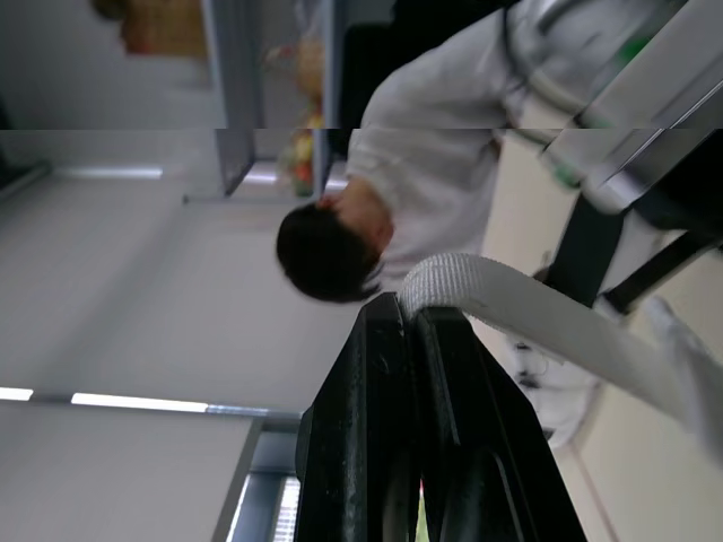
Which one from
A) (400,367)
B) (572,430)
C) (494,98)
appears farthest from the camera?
(494,98)

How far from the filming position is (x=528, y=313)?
96 mm

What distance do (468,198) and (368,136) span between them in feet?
0.73

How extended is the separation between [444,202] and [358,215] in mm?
169

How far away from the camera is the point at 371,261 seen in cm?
82.6

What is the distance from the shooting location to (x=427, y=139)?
0.80 m

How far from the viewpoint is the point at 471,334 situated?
0.07 meters

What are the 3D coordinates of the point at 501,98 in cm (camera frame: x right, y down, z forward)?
(20.5, -25.3, 65.0)

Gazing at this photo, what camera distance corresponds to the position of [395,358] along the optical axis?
0.07 m

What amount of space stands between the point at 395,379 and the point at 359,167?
80.6 centimetres

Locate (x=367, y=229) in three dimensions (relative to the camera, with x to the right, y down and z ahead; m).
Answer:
(0.010, -0.074, 0.822)

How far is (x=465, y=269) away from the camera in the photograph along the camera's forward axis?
9.1cm

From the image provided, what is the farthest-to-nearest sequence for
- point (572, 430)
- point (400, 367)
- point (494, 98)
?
point (494, 98)
point (572, 430)
point (400, 367)

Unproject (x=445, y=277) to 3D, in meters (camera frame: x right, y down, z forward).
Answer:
(0.017, 0.001, 0.088)

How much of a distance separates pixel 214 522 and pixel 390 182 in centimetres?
71.6

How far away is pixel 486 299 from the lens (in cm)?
8.9

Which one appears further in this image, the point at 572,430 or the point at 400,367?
the point at 572,430

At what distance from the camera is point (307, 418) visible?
70 mm

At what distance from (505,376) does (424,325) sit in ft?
0.05

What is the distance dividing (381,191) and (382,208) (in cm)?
3.3

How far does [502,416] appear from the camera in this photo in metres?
0.06

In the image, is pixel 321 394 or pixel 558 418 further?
pixel 558 418

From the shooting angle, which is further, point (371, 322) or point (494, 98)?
point (494, 98)
